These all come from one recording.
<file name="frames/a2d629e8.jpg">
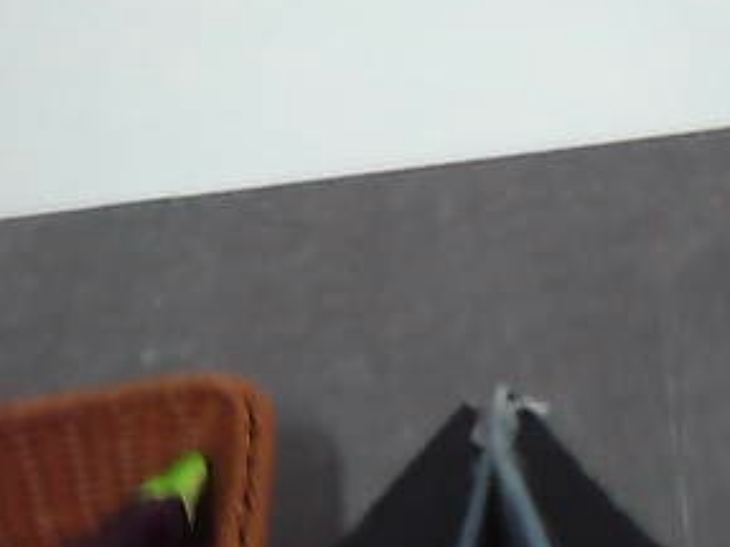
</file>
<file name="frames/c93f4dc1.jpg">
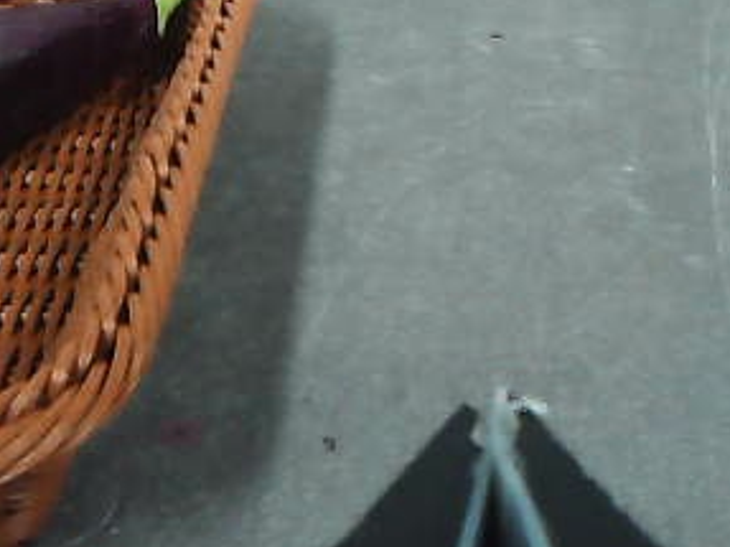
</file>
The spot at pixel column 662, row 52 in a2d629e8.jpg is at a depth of 29.0 in.
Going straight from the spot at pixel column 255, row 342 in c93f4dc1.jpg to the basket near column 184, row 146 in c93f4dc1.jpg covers 2.3 in.
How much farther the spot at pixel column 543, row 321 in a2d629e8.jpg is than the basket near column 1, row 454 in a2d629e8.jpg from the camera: 4.6 in.
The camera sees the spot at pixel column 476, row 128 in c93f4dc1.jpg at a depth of 16.3 in.
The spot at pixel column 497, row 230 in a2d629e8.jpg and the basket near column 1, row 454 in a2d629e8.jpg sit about 12.7 in from each other.
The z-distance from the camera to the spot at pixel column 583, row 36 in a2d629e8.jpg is 28.7 in.
